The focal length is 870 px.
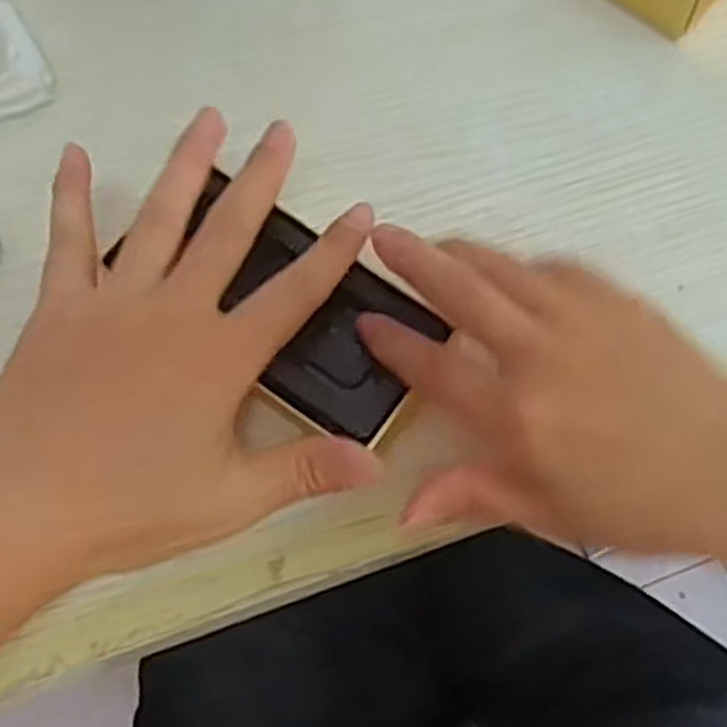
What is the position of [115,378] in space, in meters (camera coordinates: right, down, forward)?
(-0.073, 0.005, 0.269)

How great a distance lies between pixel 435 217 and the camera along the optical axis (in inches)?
13.67

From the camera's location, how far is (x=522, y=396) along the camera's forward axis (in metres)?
0.248

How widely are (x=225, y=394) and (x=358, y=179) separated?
120 mm

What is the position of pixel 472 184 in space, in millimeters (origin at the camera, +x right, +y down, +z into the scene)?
(45, -72, 351)

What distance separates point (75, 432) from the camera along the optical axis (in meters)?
0.260

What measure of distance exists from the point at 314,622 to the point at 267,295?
197mm

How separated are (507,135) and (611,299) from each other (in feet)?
0.400

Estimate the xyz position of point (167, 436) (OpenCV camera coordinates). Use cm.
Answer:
(-5.7, 2.2, 26.5)

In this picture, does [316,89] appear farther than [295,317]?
Yes

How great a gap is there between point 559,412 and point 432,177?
142mm

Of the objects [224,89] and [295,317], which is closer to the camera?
[295,317]

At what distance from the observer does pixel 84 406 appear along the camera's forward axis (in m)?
0.264

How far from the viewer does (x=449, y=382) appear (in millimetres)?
262

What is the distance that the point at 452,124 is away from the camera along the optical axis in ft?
1.171

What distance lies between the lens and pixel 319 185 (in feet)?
1.152

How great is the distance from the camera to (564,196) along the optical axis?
346 millimetres

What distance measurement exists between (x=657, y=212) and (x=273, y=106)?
0.529 ft

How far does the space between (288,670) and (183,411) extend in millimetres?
193

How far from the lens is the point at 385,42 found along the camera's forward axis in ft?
1.211
